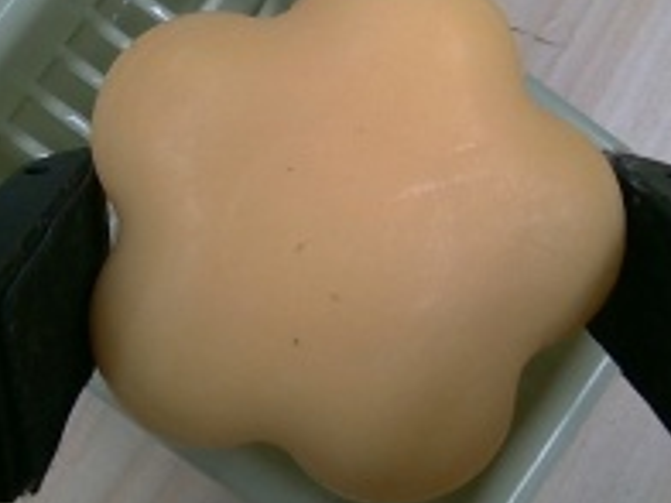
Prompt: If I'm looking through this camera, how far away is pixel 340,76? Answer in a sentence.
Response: Pixel 340,76 lies at roughly 0.083 m from the camera.

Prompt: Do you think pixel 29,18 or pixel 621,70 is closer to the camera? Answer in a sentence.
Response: Between pixel 29,18 and pixel 621,70, the one more in the foreground is pixel 29,18.

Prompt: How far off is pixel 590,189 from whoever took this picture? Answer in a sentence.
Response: In camera coordinates, pixel 590,189 has a depth of 0.087 m.

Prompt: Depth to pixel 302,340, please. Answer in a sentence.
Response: Along the camera's viewing axis, pixel 302,340 is 0.080 m out.

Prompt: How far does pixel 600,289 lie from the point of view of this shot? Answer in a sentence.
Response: Pixel 600,289 appears at a camera distance of 0.090 m.

